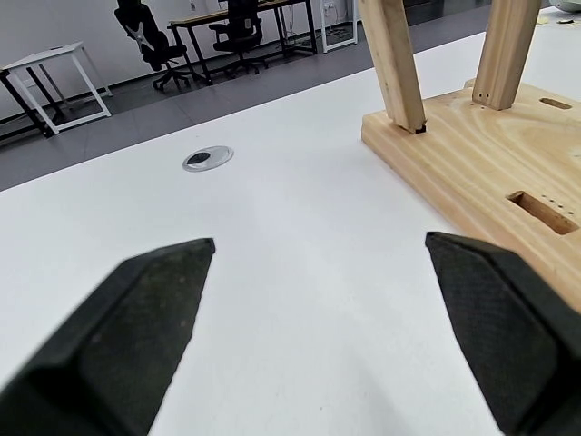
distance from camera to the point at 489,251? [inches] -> About 2.6 inches.
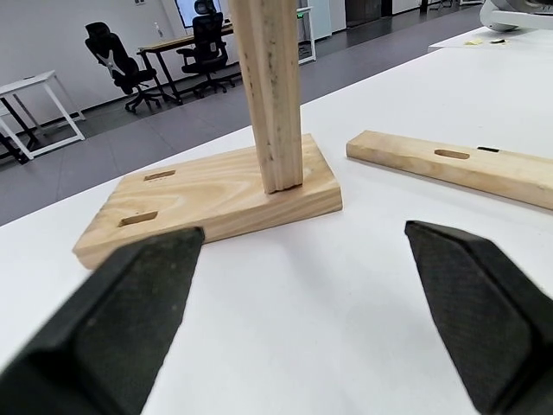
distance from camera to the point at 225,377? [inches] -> About 6.2 inches.
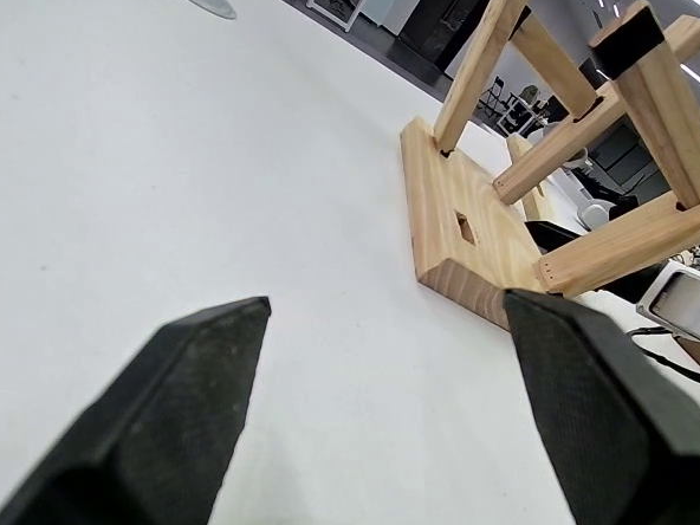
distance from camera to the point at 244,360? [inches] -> About 3.3 inches.
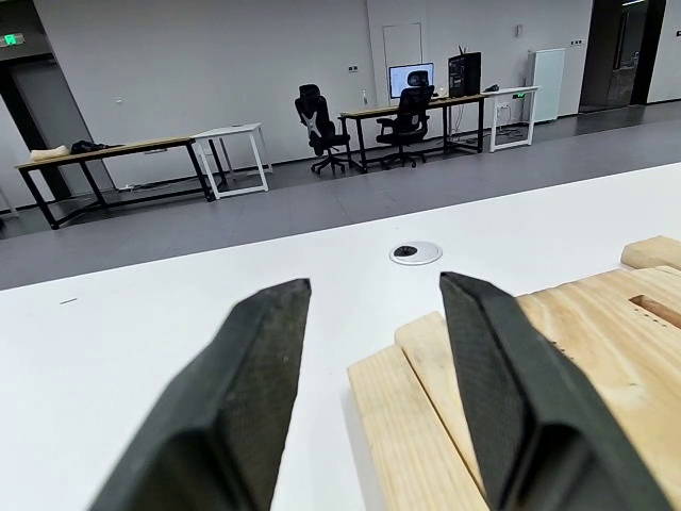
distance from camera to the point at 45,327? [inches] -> About 12.8 inches.
